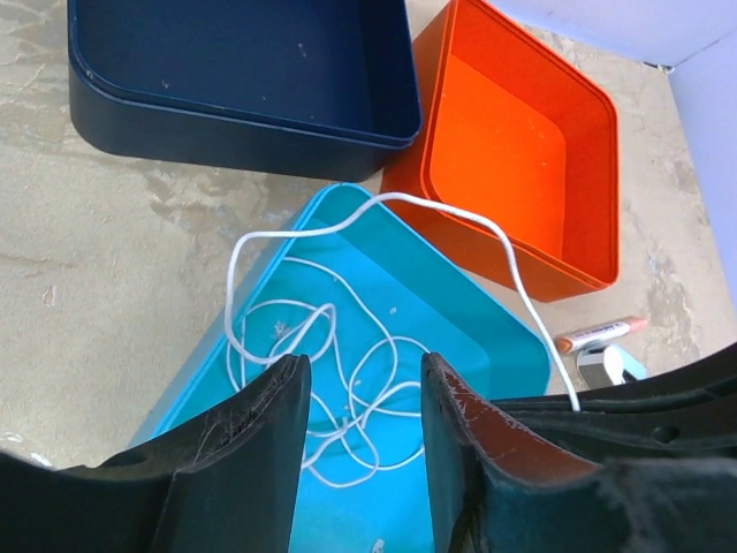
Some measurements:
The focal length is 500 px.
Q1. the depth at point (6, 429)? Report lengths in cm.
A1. Around 22 cm.

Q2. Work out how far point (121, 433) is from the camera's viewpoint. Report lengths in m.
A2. Maybe 0.24 m.

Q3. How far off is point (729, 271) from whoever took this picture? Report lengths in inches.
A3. Approximately 24 in.

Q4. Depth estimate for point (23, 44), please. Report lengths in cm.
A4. Roughly 26 cm.

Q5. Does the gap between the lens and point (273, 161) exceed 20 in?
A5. No

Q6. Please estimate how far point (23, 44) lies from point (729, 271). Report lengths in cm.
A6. They're about 73 cm apart.

